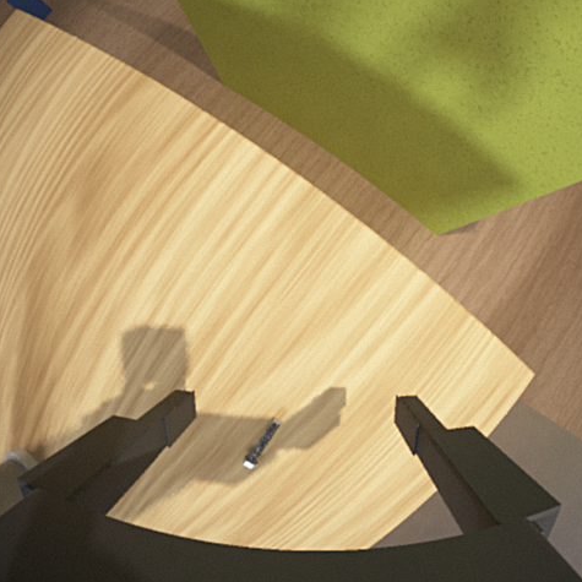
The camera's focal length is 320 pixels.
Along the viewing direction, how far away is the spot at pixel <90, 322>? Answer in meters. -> 0.276
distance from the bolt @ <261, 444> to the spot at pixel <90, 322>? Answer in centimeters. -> 19.9
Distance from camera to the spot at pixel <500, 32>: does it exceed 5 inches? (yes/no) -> yes
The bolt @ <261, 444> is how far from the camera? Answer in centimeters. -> 25.2
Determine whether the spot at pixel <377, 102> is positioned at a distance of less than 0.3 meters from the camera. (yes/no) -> no
